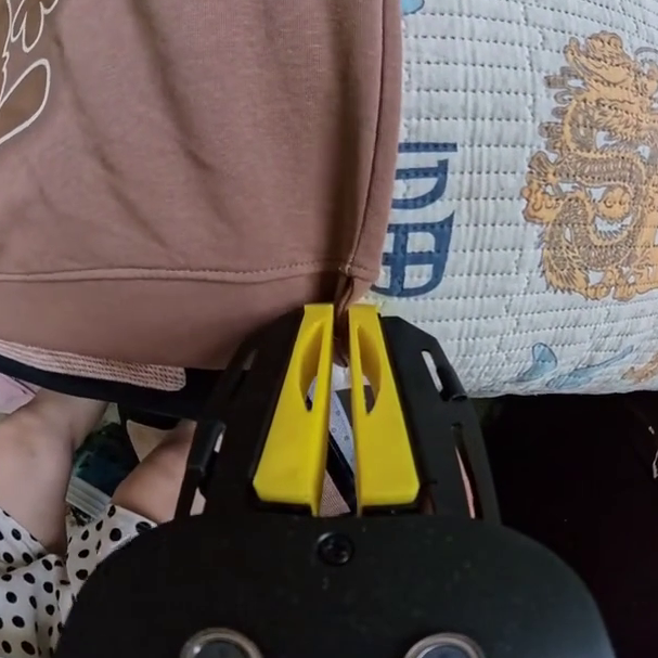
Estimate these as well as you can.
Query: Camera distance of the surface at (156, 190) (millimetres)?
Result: 177 mm
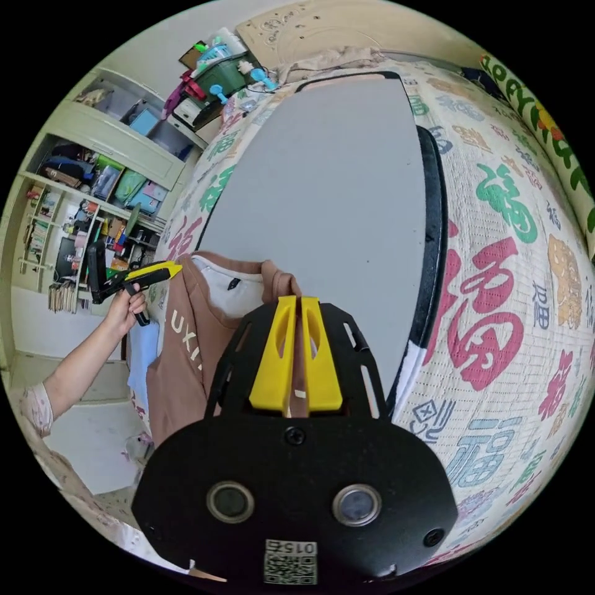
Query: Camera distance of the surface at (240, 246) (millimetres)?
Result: 405 mm
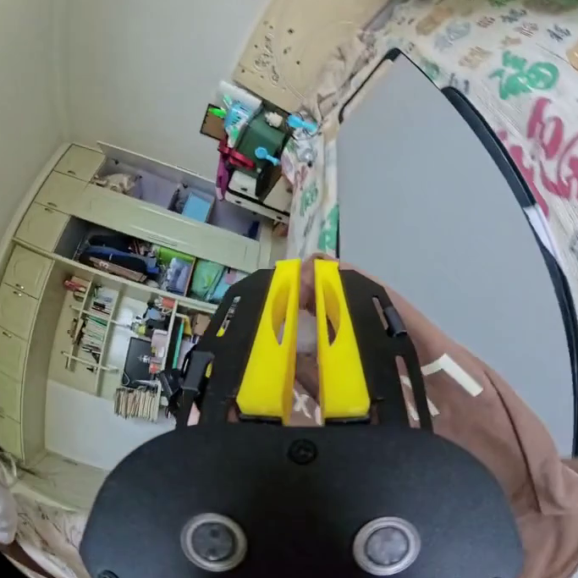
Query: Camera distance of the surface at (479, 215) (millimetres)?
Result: 444 mm
